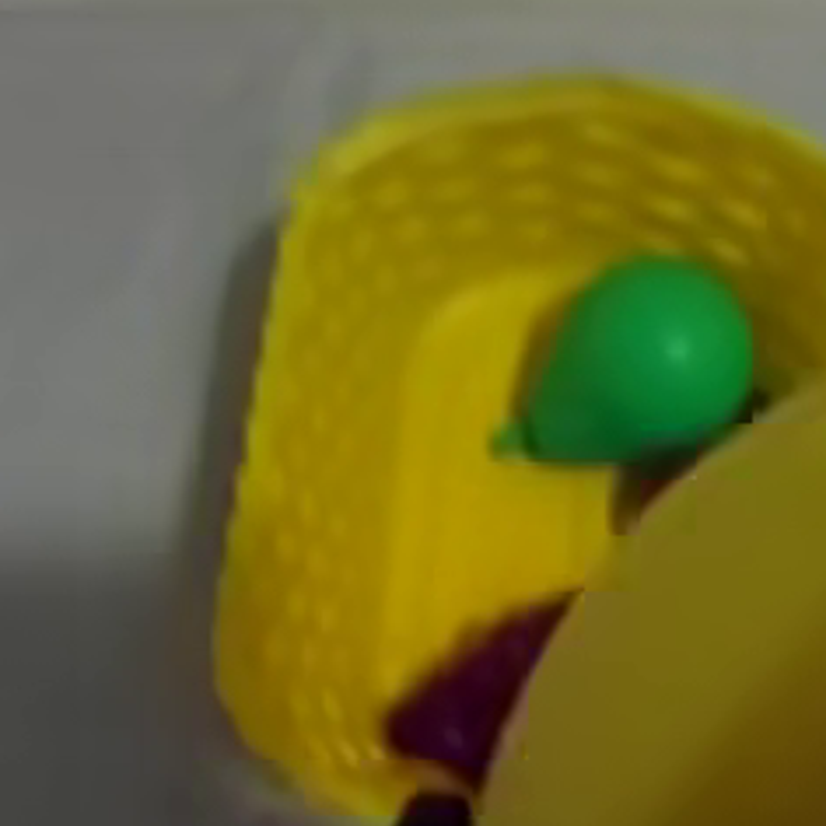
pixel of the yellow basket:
(x=327, y=505)
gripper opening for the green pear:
7.7 cm
